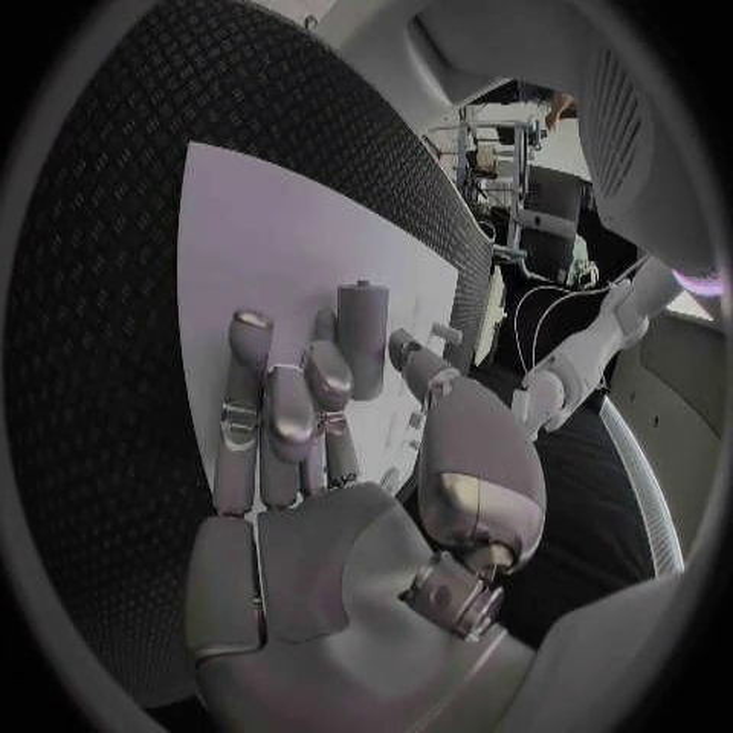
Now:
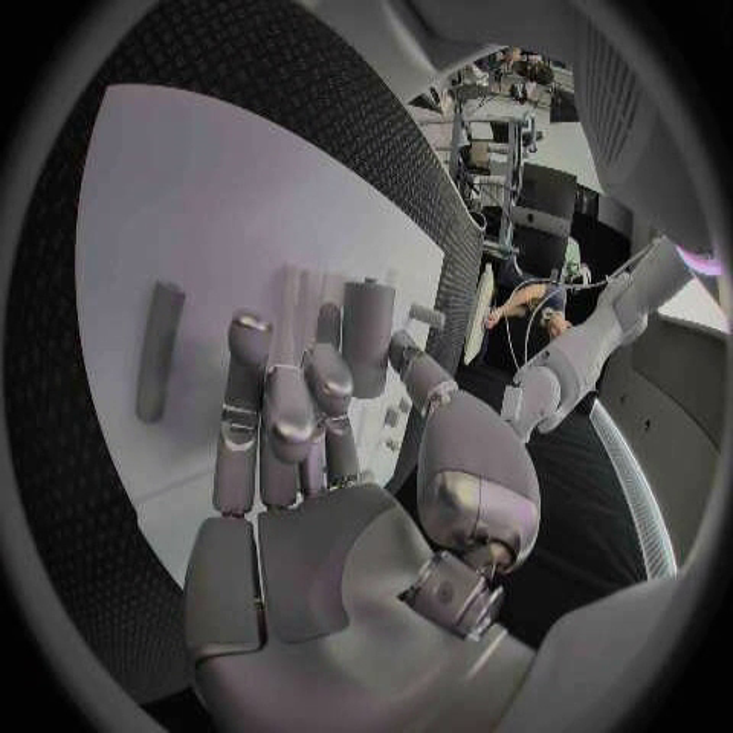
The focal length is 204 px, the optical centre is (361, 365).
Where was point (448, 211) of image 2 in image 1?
[459, 229]
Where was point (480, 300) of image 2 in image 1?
[489, 302]
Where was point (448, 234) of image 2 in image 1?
[460, 251]
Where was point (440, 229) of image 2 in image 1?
[452, 248]
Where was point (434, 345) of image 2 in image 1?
[451, 357]
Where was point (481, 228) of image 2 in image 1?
[491, 239]
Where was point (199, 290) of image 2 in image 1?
[284, 334]
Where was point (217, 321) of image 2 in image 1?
[296, 356]
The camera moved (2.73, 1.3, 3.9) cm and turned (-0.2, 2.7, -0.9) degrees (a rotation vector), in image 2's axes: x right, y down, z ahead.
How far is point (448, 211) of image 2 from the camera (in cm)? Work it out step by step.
Match in image 1: (459, 229)
Lens distortion: too large to triangulate
Depth by eye ≈ 28.6 cm
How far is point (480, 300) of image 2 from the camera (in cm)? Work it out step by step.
Match in image 1: (489, 302)
Lens distortion: too large to triangulate
Depth by eye ≈ 115.2 cm
